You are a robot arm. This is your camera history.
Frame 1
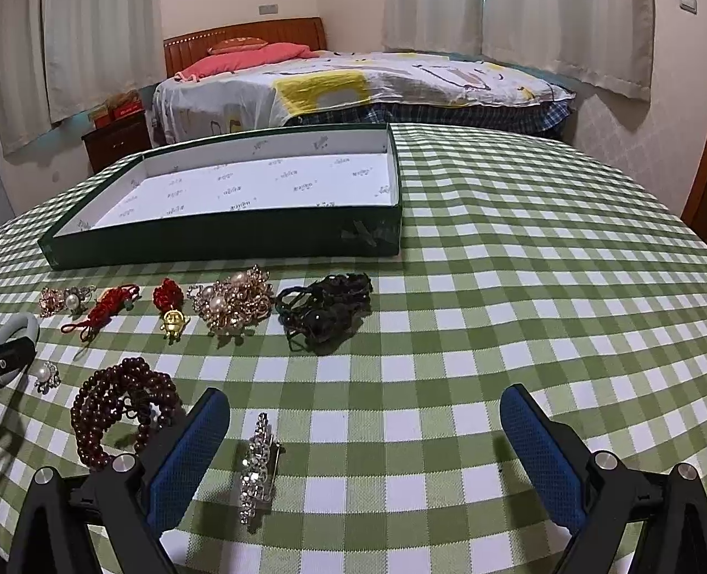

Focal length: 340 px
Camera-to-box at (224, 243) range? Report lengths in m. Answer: 0.211
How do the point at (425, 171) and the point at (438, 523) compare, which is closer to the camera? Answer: point at (438, 523)
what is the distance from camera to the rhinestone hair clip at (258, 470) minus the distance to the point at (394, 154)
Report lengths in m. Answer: -0.163
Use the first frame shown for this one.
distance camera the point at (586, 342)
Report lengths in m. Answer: 0.148
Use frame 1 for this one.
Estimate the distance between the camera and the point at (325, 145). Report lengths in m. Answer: 0.364
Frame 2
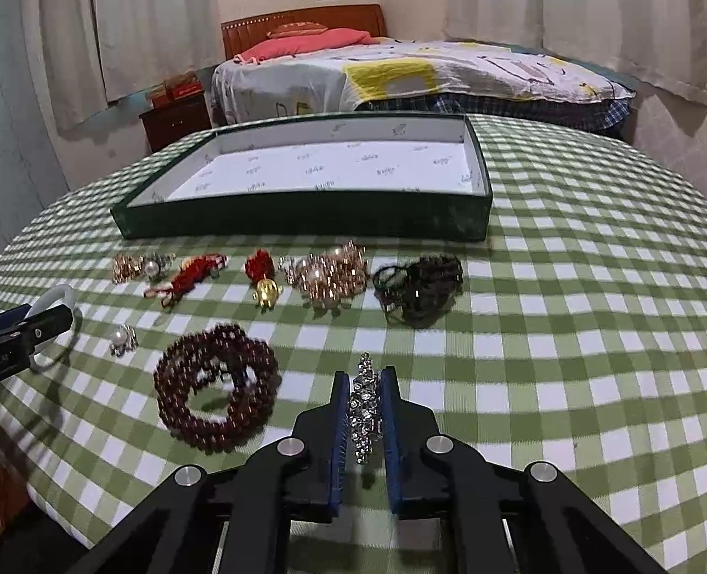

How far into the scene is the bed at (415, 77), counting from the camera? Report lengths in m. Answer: 0.625
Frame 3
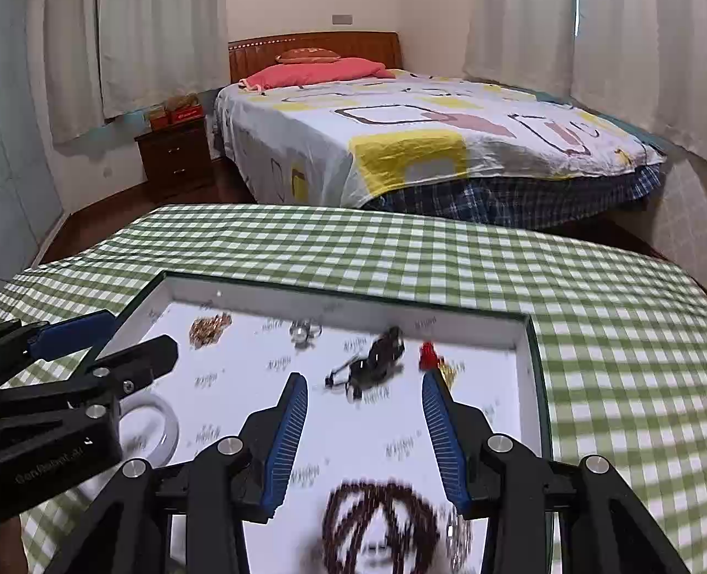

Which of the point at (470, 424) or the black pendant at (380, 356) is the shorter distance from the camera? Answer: point at (470, 424)
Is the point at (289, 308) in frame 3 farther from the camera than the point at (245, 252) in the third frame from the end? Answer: yes
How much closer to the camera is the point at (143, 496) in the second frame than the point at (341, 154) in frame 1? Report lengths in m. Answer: 0.259
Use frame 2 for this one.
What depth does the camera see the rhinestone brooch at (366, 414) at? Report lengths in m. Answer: 0.116
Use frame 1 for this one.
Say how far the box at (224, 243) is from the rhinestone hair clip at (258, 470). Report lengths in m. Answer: 0.152
